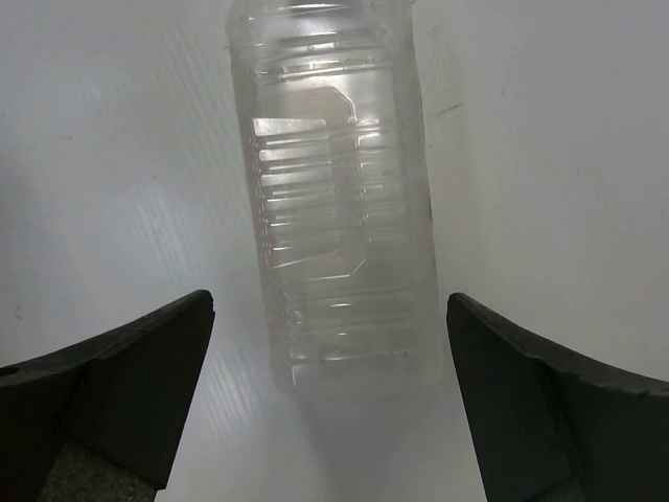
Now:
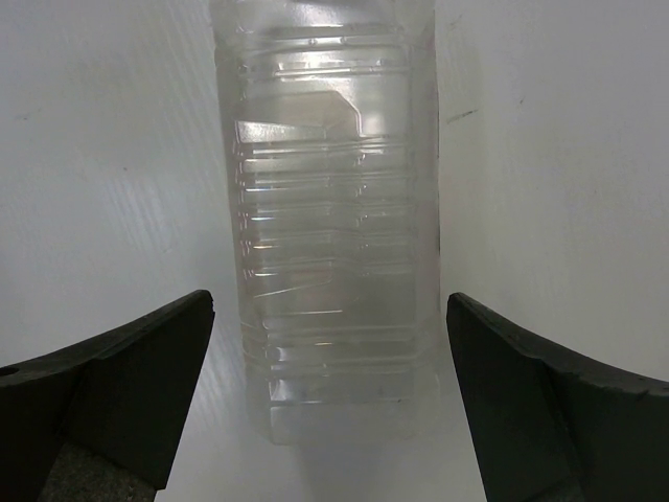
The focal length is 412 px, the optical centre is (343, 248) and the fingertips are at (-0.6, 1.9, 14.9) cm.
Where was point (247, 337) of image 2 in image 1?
[269, 306]
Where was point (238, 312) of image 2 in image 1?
[260, 287]
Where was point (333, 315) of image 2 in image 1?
[342, 279]
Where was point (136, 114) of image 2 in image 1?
[163, 128]
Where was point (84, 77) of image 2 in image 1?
[118, 100]
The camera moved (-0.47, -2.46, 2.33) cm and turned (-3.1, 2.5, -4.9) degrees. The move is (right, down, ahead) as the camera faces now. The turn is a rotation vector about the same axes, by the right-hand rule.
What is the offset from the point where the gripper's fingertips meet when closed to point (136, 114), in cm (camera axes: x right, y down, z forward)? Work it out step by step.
In image 1: (163, 128)
Lens distortion: small
With the camera's turn undone = (163, 128) rotated by (3.1, -2.5, 4.9) degrees = (150, 84)
Shift in y = 84 - 114 = -30 px
Pixels from centre = 84 - 248 = -164 px
Depth = (focal length * move down - pixels from centre * move ahead) / shift = (412 * (-2.46) - (-164) * 2.33) / (-30) = (-1013.52 - (-382.12)) / (-30) = -631.4 / (-30) = 21.0 cm
Right of the camera: about -10.8 cm
Down from the camera: about -6.9 cm
Offset = (right, down, depth) - fingertips = (-10.8, -6.9, 21.0) - (-0.6, 1.9, 14.9) = (-10.2, -8.8, 6.1) cm
Would closing now pinch that exact spot? no
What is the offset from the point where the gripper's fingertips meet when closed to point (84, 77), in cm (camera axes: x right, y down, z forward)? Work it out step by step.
In image 1: (118, 100)
Lens distortion: small
With the camera's turn undone = (118, 100) rotated by (3.1, -2.5, 4.9) degrees = (104, 50)
Shift in y = 50 - 77 = -27 px
Pixels from centre = 50 - 248 = -198 px
Depth = (focal length * move down - pixels from centre * move ahead) / shift = (412 * (-2.46) - (-198) * 2.33) / (-27) = (-1013.52 - (-461.34)) / (-27) = -552.18 / (-27) = 20.5 cm
Right of the camera: about -13.1 cm
Down from the camera: about -8.6 cm
Offset = (right, down, depth) - fingertips = (-13.1, -8.6, 20.5) - (-0.6, 1.9, 14.9) = (-12.5, -10.5, 5.6) cm
Would closing now pinch that exact spot? no
